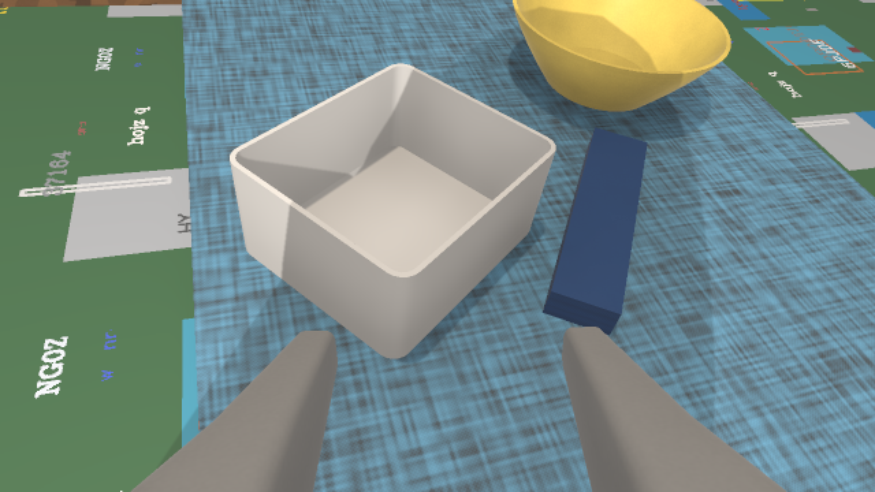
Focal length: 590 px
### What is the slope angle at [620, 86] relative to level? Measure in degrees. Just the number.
57

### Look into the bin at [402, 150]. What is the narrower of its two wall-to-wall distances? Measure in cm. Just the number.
8.0

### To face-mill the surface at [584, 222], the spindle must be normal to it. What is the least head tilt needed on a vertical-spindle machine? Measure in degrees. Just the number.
0

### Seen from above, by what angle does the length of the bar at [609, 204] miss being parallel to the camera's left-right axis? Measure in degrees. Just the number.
71

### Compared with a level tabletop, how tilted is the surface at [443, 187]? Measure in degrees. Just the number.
0

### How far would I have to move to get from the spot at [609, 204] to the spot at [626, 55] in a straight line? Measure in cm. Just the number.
16.1

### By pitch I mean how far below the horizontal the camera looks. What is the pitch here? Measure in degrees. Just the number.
47

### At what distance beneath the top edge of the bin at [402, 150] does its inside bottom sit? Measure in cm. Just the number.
4.4

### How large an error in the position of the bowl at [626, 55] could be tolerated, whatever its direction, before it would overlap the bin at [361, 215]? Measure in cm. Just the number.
7.6

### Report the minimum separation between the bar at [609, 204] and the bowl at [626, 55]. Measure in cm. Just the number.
2.4

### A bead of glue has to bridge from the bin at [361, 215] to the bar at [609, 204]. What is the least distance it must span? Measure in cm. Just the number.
1.5

